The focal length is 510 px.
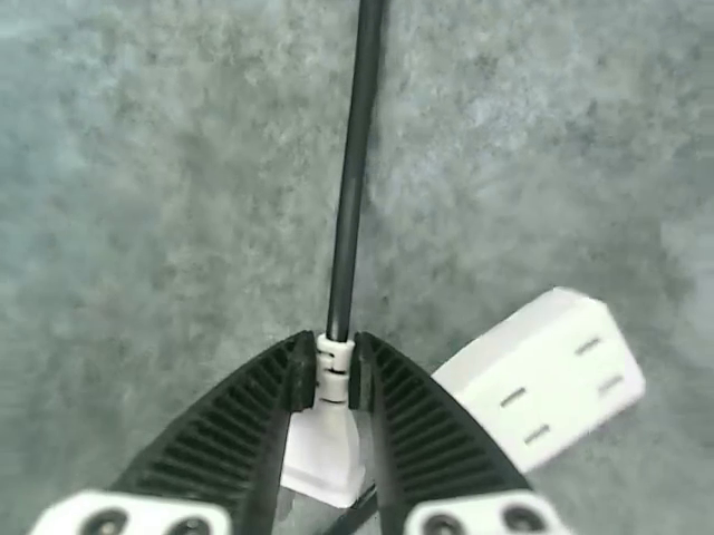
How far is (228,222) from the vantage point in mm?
128

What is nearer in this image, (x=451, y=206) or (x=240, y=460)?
(x=240, y=460)

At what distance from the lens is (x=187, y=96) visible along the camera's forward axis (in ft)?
0.397

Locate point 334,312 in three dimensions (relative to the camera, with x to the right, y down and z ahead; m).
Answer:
(-0.004, 0.012, 0.120)

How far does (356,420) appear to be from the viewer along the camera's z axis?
0.129 metres

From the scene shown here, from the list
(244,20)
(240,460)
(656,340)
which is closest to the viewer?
(240,460)

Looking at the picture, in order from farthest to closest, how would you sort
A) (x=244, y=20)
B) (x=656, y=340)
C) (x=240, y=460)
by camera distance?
(x=656, y=340), (x=244, y=20), (x=240, y=460)

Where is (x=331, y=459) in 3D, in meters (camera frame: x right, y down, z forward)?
(-0.005, 0.049, 0.124)

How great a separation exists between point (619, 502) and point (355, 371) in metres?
0.096

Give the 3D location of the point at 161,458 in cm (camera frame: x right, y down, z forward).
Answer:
(-3.1, 3.2, 8.3)

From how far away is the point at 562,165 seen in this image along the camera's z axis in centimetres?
12.6

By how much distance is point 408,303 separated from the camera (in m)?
0.134

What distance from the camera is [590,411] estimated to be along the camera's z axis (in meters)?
0.118

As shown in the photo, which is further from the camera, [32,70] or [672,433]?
[672,433]

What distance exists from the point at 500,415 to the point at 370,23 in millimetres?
94

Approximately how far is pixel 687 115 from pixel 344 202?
0.086 meters

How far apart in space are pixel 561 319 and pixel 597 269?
26 mm

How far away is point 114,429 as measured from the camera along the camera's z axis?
14.3 cm

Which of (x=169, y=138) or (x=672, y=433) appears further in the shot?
(x=672, y=433)

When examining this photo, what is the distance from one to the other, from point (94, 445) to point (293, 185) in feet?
0.307

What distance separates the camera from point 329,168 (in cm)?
12.5

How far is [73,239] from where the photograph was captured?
0.129m

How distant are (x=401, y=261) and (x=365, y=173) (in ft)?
0.080
